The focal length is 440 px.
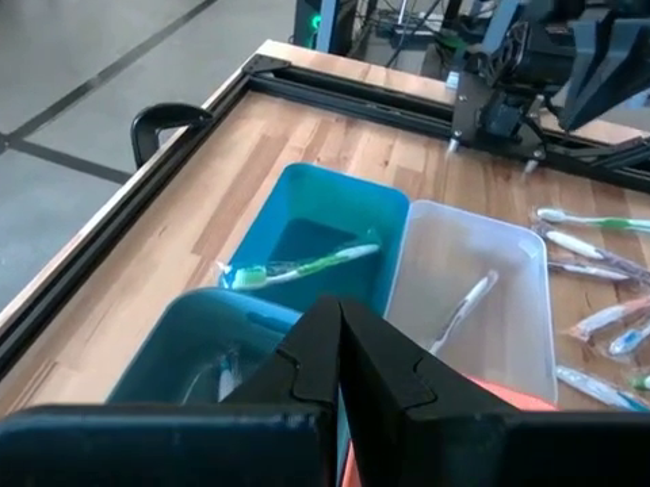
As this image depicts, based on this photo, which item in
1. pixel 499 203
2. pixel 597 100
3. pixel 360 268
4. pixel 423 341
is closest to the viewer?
pixel 597 100

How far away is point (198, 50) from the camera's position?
8.527 ft

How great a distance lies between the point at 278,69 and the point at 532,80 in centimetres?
35.6

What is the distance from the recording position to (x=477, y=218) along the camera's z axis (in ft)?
1.415

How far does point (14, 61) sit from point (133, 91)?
735 millimetres

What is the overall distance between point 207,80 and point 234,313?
7.646ft

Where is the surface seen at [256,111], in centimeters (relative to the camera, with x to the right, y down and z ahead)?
(-9.9, -18.8, 62.2)

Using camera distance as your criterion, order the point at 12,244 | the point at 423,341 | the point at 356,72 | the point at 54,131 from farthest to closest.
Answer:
the point at 54,131 > the point at 12,244 > the point at 356,72 > the point at 423,341

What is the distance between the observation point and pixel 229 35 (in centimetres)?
277.9

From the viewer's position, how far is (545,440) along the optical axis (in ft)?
0.119

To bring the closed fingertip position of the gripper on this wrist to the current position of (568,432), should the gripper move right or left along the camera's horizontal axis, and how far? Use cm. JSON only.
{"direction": "right", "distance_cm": 1.7}

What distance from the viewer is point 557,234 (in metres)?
0.516

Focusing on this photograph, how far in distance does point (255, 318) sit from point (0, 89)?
247.2 centimetres

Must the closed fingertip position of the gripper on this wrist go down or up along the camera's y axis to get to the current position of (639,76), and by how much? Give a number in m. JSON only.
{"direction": "up", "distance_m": 0.140}

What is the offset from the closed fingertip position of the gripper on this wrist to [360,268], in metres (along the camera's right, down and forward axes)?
(0.032, 0.005, 0.330)

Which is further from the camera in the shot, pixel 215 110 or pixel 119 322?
pixel 215 110

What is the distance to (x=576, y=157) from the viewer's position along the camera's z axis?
23.98 inches

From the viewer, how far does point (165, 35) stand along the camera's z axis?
269.5cm

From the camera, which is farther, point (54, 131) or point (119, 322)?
point (54, 131)

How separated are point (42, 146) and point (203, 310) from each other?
192.3 centimetres

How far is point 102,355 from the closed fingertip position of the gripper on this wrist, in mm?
303

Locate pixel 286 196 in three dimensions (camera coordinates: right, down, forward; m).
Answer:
(-0.041, -0.048, 0.455)

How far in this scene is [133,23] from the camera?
276.4 centimetres

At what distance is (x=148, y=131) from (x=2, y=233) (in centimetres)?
128.9

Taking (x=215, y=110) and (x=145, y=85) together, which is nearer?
(x=215, y=110)

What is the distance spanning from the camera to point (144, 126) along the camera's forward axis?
0.521 metres

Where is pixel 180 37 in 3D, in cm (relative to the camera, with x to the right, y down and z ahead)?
(-91.1, -130.2, 270.4)
